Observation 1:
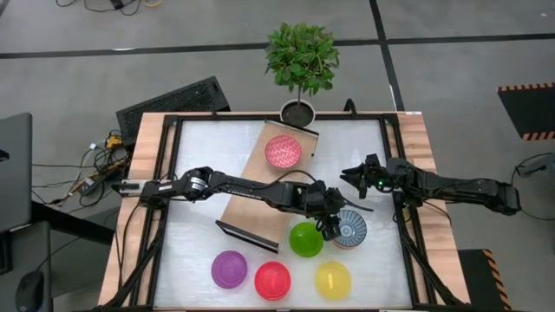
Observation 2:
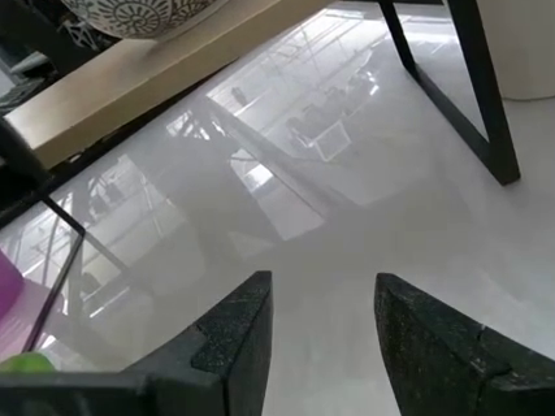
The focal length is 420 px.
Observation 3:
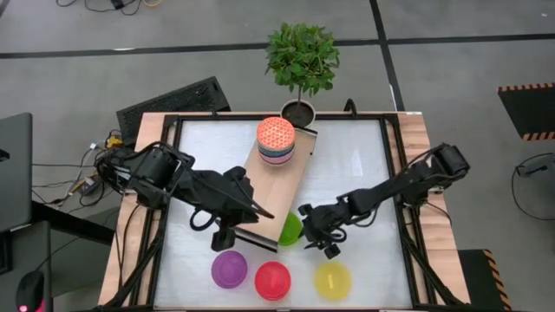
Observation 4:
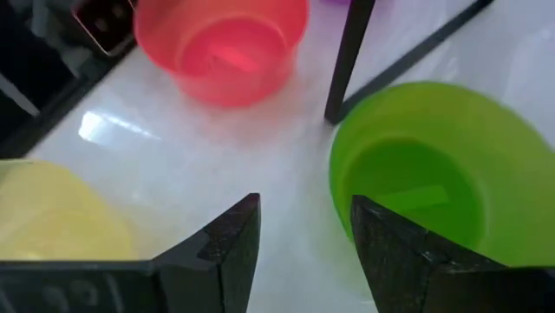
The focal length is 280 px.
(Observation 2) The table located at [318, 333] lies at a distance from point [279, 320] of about 32 mm.
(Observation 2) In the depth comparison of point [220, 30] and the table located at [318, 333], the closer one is point [220, 30].
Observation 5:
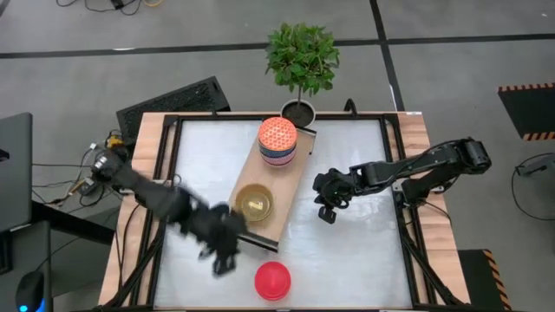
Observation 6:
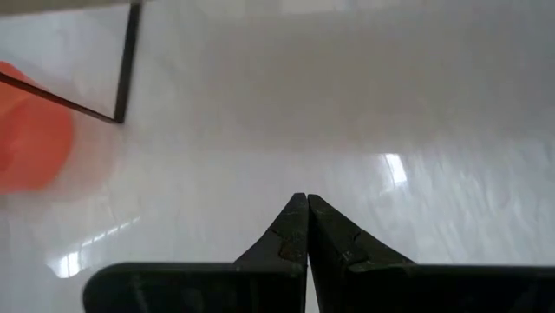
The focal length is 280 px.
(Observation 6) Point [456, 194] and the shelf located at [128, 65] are 294 mm apart.
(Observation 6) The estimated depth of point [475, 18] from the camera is 208 mm.
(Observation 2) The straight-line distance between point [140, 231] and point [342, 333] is 290 mm.
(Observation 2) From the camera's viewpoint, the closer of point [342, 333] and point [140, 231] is point [342, 333].
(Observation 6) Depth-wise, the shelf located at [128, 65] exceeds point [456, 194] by 70 mm.
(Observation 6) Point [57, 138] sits 250 mm from the camera.
